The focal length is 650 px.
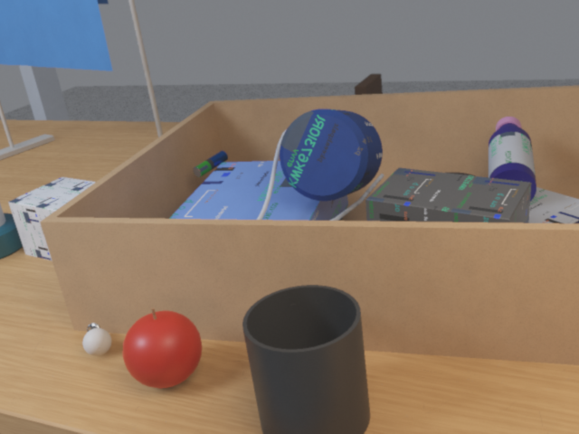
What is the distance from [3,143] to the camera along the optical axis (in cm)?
134.1

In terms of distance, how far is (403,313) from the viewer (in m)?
0.537

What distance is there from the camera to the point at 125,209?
2.370ft

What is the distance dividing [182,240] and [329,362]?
198mm

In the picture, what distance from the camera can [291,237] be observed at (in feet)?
1.757

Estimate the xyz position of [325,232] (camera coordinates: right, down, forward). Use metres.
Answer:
(0.029, 0.013, 0.525)

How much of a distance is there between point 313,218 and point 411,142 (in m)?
0.273

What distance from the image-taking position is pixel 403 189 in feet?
1.964

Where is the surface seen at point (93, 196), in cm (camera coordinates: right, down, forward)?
(-19.8, -2.1, 66.7)

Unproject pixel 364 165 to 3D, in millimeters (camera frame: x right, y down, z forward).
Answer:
(71, -50, 620)

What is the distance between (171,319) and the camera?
21.28 inches

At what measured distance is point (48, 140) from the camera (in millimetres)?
1297

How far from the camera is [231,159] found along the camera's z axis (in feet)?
3.180

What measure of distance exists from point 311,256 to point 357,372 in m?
0.118

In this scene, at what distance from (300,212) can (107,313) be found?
0.214m

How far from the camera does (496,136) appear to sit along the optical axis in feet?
2.414

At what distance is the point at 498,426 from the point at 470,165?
469mm
